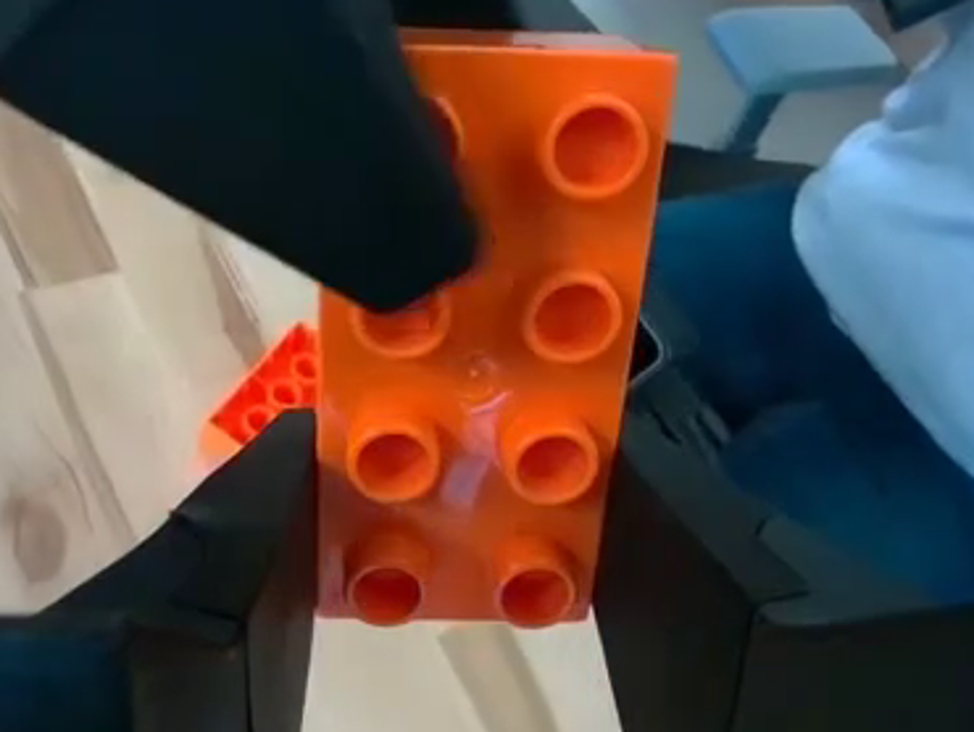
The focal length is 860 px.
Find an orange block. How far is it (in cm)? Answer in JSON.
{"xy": [475, 377], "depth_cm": 8.4}
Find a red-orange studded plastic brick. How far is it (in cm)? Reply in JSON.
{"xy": [280, 385], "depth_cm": 32.4}
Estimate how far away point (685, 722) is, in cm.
7.1
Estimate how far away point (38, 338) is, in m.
0.328
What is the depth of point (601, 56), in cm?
7.5
